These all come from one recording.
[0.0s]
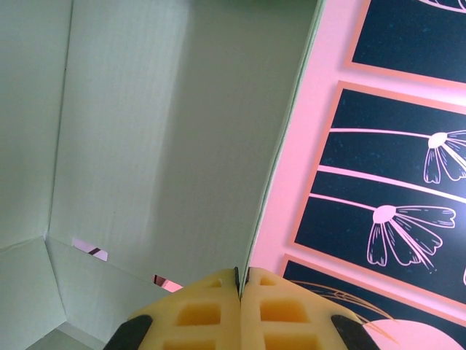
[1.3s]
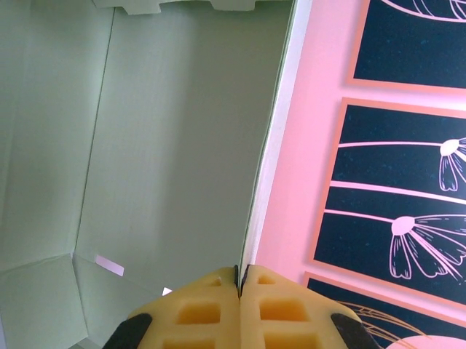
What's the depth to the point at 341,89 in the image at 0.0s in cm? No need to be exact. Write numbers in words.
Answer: Forty-nine centimetres
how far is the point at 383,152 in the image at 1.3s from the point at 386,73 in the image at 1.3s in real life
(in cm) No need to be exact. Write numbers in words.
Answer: Thirteen centimetres
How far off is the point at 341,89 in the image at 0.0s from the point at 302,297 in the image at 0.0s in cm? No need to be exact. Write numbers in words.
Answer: Forty-eight centimetres
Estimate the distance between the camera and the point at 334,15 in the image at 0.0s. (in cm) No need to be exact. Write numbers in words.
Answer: Forty-six centimetres
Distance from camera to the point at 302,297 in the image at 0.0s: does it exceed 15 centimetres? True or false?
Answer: False
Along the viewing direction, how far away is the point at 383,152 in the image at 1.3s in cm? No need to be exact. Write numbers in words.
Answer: Forty-nine centimetres
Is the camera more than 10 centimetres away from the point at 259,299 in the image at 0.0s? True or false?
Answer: False
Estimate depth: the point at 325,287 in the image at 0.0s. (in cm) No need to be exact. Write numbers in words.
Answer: Fifty-nine centimetres
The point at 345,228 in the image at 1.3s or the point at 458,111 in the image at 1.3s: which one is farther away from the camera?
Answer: The point at 345,228 in the image at 1.3s
